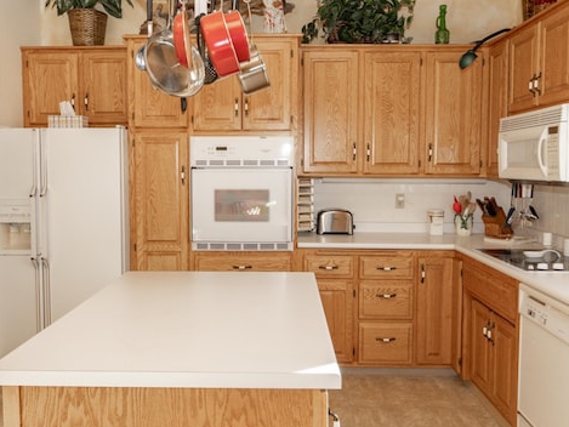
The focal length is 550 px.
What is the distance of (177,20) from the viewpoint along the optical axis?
1.53 meters

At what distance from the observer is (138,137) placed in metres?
3.52

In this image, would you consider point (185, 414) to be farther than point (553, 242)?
No

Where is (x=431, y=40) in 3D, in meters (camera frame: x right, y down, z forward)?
(1.08, -1.28, 4.08)

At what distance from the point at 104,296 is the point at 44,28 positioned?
286 centimetres

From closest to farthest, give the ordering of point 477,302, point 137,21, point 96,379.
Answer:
point 96,379, point 477,302, point 137,21

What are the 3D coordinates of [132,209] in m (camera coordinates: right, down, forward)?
(-0.98, -0.03, 3.55)

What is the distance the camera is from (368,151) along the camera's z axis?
375 centimetres

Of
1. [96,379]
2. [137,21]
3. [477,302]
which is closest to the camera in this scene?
[96,379]

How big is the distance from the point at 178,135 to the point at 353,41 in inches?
52.7

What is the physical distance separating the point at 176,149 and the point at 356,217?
4.81 ft

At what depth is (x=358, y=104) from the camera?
3.73m

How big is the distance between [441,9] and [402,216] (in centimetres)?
150

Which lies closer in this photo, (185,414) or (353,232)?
(185,414)

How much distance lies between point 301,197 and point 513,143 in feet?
4.58

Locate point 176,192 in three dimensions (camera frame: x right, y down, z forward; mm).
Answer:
(-697, -137, 3545)

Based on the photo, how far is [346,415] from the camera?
3093mm

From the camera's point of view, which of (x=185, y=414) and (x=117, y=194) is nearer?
(x=185, y=414)

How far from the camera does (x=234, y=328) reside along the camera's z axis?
1.68m

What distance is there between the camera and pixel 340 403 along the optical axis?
323cm

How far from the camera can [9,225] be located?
3.51 m

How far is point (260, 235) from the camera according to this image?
11.6ft

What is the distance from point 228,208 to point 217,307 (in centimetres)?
166
